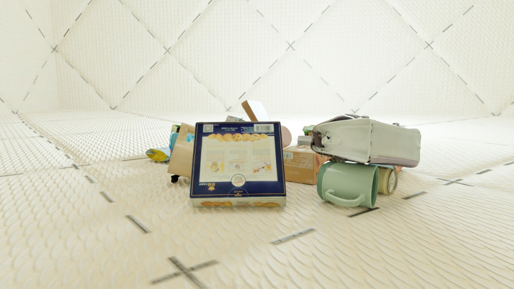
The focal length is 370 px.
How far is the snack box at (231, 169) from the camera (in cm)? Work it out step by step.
Opposite edges: (192, 164), (284, 164)
Real size ≈ 18.4 cm
Apparent size = 284 − 192 = 92 px
Distance from the camera = focal length × real size / apparent size = 370 × 18.4 / 92 = 74.0 cm
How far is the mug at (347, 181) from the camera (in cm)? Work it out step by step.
Opposite edges: (316, 183), (378, 183)
Real size ≈ 11.9 cm
Apparent size = 378 − 316 = 62 px
Distance from the camera = focal length × real size / apparent size = 370 × 11.9 / 62 = 71.0 cm
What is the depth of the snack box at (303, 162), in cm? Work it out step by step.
Opposite edges: (283, 158), (329, 158)
Real size ≈ 11.2 cm
Apparent size = 329 − 283 = 46 px
Distance from the camera = focal length × real size / apparent size = 370 × 11.2 / 46 = 90.1 cm
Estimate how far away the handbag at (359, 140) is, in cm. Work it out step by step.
Opposite edges: (311, 133), (420, 146)
Real size ≈ 22.4 cm
Apparent size = √((420 − 311)² + (146 − 133)²) = 110 px
Distance from the camera = focal length × real size / apparent size = 370 × 22.4 / 110 = 75.3 cm
